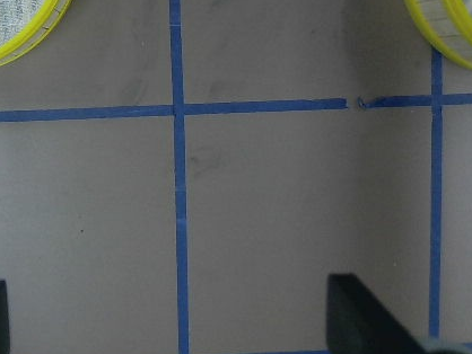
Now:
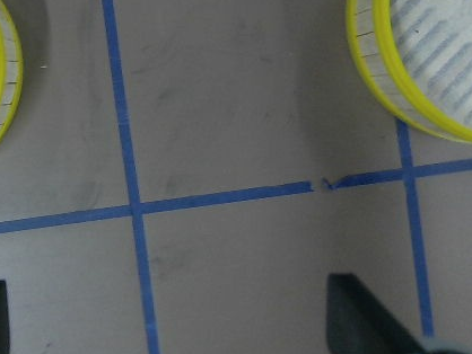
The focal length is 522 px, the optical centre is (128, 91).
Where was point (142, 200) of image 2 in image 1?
[186, 101]
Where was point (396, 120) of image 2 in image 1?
[432, 48]
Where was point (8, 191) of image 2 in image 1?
[56, 80]
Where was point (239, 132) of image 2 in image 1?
[285, 45]
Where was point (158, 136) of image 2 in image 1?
[207, 42]
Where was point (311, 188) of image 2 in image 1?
[346, 106]
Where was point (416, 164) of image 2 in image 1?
[445, 92]
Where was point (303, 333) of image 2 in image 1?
[321, 239]
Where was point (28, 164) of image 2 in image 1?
[78, 55]
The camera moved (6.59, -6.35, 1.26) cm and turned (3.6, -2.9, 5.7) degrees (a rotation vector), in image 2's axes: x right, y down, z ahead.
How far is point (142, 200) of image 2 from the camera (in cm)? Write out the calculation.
In image 1: (186, 101)
Lens distortion: small
With the camera's turn undone = (186, 101) rotated by (-3.6, 2.9, -5.7) degrees = (215, 127)
Parallax in x = 215 − 142 = 73 px
Pixels from centre = 215 − 128 = 87 px
Depth = (focal length × move right − pixels from centre × move ahead) / parallax = (522 × 6.59 − 87 × 1.26) / 73 = (3439.98 − 109.62) / 73 = 3330.36 / 73 = 45.6 cm
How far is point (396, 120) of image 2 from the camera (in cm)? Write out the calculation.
In image 1: (432, 48)
Lens distortion: small
With the camera's turn undone = (432, 48) rotated by (-3.6, 2.9, -5.7) degrees = (462, 48)
Parallax in y = 48 − 120 = -72 px
Pixels from centre = 48 − 91 = -43 px
Depth = (focal length × move down − pixels from centre × move ahead) / parallax = (522 × (-6.35) − (-43) × 1.26) / (-72) = (-3314.7 − (-54.18)) / (-72) = -3260.52 / (-72) = 45.3 cm
